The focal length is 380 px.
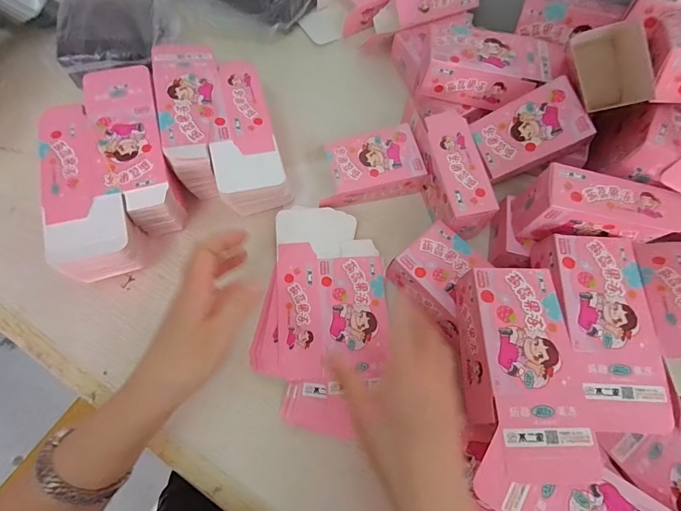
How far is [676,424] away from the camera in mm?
300

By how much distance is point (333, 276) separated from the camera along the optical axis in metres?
0.41

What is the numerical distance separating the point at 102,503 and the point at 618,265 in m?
0.46

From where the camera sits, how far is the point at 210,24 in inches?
21.24

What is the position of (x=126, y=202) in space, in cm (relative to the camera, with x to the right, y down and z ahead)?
(-20.7, -5.2, 37.0)

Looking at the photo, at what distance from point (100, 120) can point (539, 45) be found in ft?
1.63

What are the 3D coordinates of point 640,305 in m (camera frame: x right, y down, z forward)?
(0.258, 0.043, 0.328)

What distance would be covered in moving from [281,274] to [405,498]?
23.8cm

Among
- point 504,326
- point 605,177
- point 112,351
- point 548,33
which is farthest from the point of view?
point 548,33

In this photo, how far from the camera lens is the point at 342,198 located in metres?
0.43

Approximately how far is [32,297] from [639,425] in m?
0.57

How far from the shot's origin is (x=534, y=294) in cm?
32.6

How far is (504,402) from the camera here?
11.43 inches

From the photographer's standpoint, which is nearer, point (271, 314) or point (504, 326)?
point (504, 326)

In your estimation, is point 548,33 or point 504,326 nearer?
point 504,326

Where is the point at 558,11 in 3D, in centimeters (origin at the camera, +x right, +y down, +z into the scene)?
(25.0, -27.9, 43.7)

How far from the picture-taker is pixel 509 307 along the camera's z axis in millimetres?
321

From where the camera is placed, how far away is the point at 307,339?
385 millimetres

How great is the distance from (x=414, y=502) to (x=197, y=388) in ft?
0.54

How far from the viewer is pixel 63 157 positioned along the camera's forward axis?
377mm

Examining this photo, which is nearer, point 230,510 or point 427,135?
point 230,510

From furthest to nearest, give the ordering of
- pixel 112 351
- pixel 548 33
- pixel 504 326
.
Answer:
pixel 548 33
pixel 112 351
pixel 504 326

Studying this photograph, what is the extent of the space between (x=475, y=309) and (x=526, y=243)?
12.1 cm
